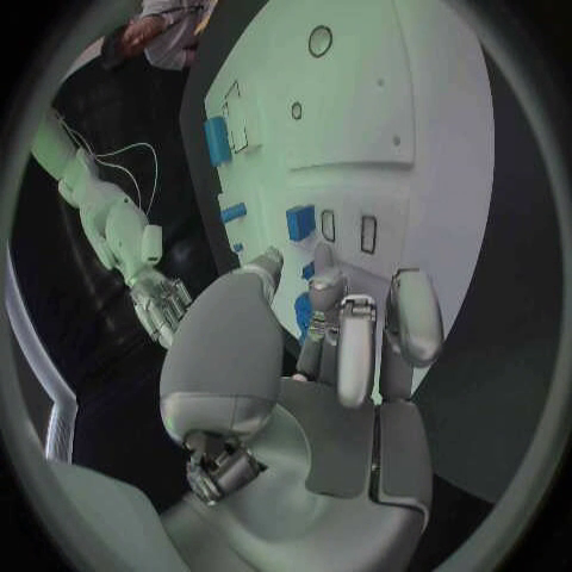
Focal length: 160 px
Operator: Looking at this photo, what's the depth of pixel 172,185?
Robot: Approximately 44.6 cm.
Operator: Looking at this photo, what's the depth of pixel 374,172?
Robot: Approximately 9.1 cm.
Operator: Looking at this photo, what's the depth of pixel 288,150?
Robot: Approximately 13.2 cm.
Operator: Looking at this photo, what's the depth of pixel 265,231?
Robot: Approximately 22.3 cm.
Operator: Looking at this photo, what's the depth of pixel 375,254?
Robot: Approximately 11.1 cm.
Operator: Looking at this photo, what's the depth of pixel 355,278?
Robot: Approximately 14.1 cm.
